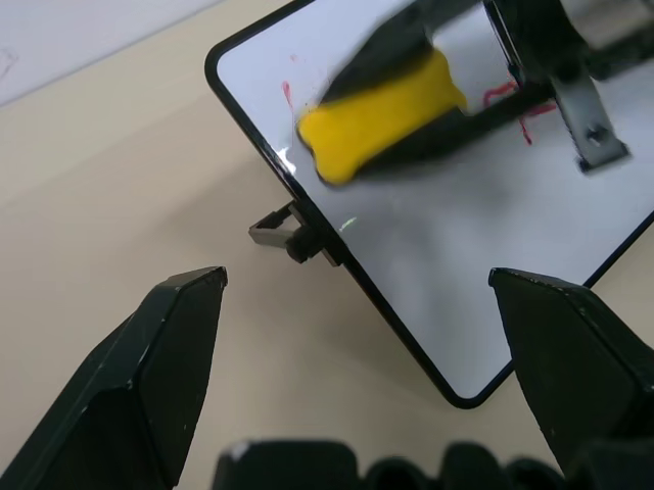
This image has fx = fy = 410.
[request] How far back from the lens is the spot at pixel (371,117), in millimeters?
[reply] Approximately 154 millimeters.
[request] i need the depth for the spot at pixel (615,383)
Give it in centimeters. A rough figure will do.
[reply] Maybe 6 centimeters.
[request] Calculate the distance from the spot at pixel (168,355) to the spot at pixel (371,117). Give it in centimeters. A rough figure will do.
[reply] Somewhere around 12 centimeters.
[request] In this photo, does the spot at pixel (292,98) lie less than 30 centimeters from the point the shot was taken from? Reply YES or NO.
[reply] YES.
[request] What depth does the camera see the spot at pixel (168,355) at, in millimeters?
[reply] The depth is 68 millimeters.
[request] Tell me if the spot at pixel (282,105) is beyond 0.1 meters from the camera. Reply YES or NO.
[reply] YES.
